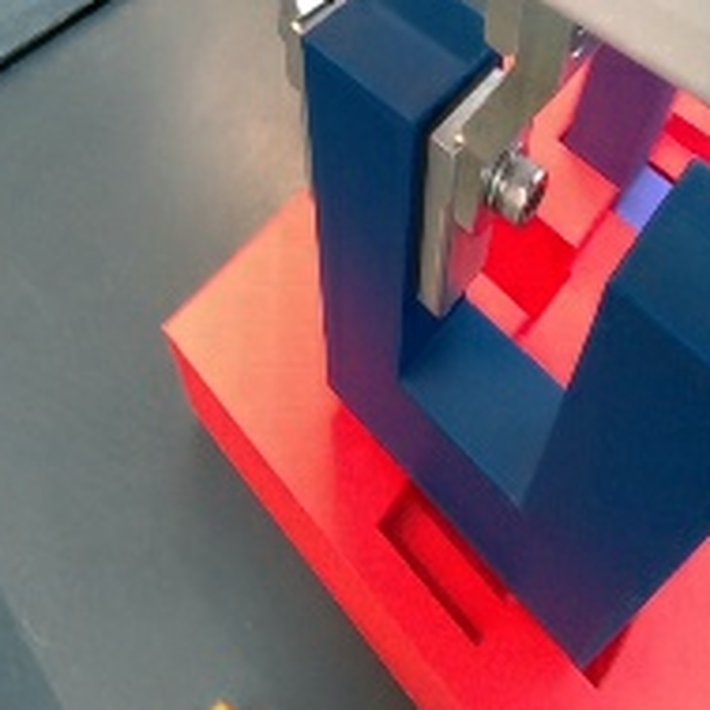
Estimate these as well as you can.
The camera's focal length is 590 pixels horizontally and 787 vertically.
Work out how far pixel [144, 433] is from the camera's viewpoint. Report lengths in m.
0.257 m
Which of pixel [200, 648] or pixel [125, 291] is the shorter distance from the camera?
pixel [200, 648]
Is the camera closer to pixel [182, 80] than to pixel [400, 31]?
nope
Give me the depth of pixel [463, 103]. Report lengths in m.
0.119 m
